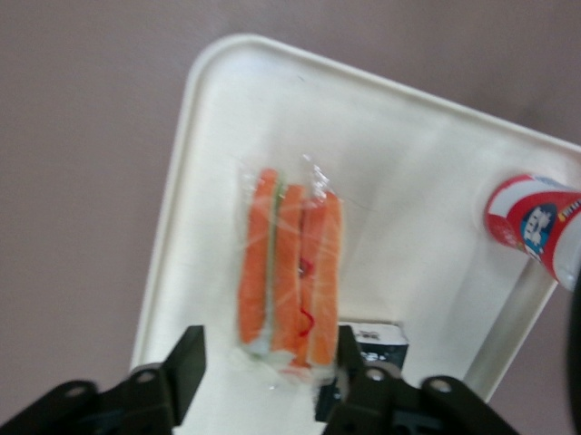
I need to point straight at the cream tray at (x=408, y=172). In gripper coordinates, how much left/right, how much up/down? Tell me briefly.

It's 0.081m to the right and 0.073m up.

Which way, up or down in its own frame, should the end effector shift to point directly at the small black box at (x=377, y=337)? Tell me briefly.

You'd move down.

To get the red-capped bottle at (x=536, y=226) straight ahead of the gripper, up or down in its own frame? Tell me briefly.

Shift up.

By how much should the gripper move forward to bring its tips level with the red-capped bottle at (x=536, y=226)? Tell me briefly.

Still 0.041m.

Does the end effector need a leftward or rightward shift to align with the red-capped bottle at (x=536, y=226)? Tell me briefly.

Right, that's it.

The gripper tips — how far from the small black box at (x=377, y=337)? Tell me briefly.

About 0.106m.

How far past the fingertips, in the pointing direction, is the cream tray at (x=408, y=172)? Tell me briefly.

0.077m forward.

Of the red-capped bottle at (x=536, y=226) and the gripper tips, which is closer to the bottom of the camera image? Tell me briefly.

The gripper tips are closer to the bottom edge than the red-capped bottle at (x=536, y=226).

